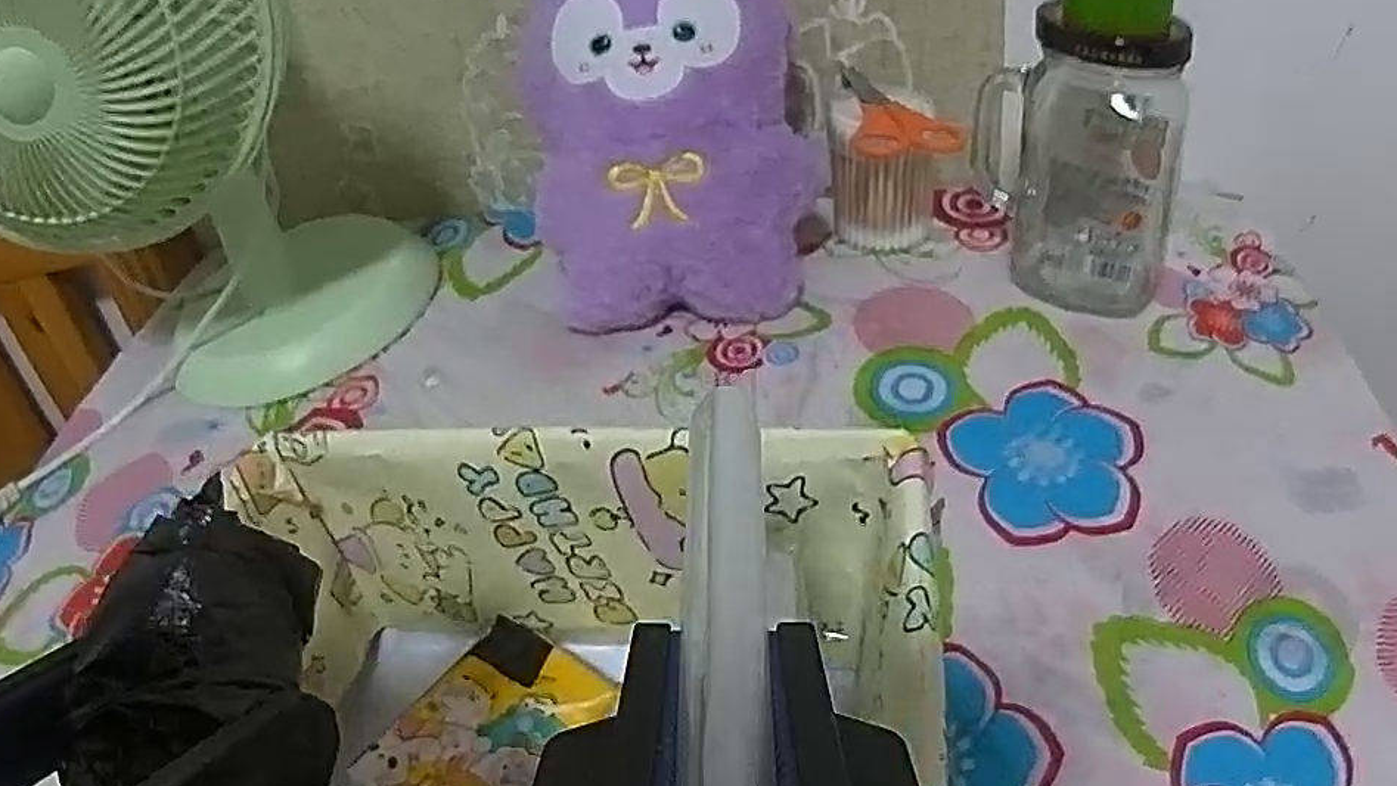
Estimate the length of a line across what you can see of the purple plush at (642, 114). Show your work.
Physical span ~ 12.3 cm
Edges: (534, 126), (789, 98)
Apparent span = sqrt((789 - 534)**2 + (126 - 98)**2) = 257 px
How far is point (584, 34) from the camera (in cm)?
40.0
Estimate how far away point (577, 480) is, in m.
0.243
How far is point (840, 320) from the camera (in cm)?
42.7
